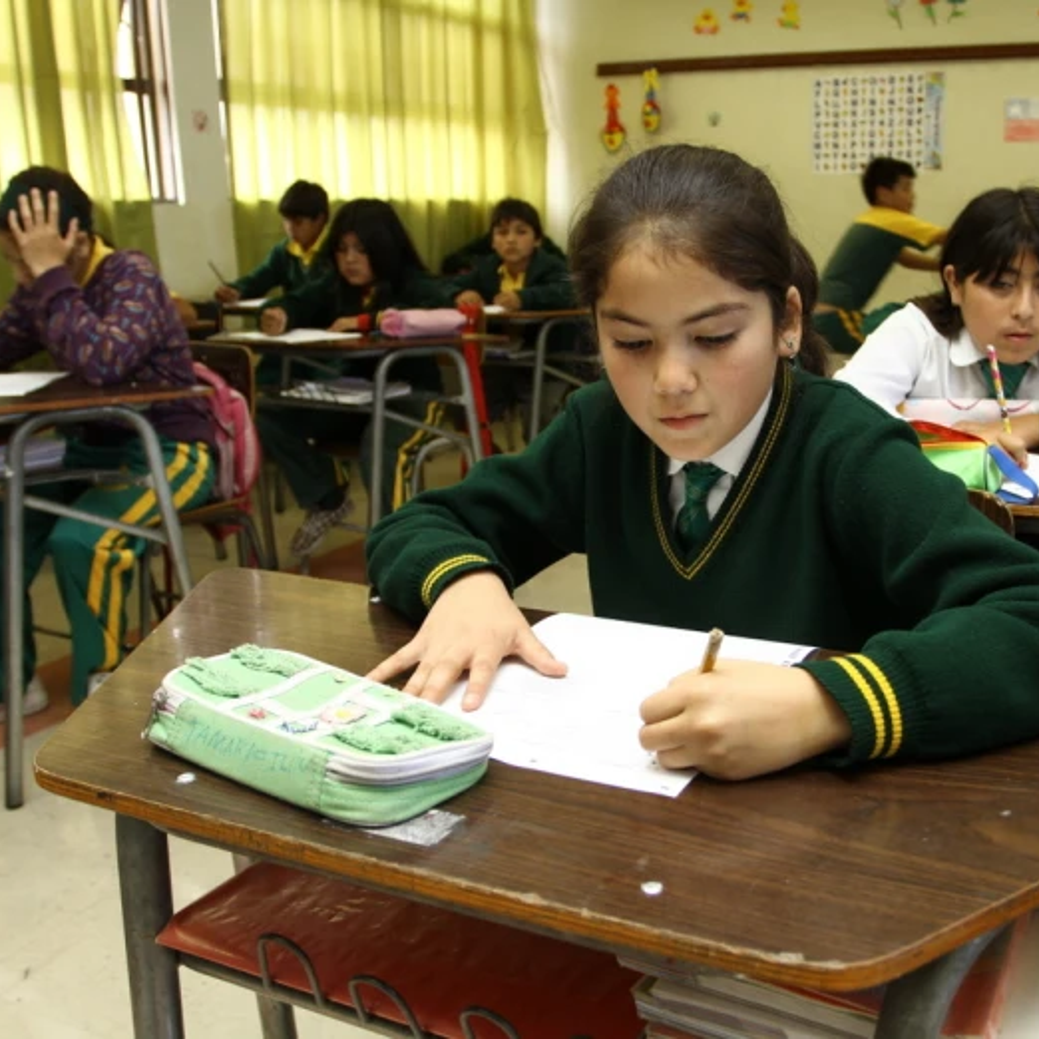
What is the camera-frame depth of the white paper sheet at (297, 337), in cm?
330.9
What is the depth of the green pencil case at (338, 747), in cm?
65.7
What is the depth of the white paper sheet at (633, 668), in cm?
77.9
